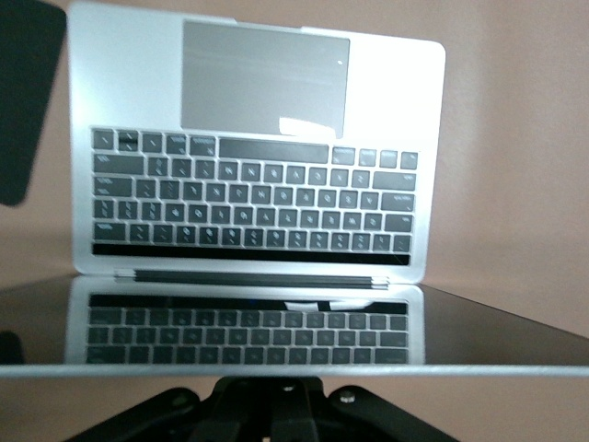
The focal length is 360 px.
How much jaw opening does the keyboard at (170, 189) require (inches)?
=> 3.6 in
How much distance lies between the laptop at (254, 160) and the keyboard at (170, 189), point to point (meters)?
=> 0.073 m
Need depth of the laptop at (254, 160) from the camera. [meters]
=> 0.297 m
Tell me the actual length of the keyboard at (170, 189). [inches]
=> 10.7 in
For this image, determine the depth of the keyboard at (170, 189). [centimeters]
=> 29.3 cm
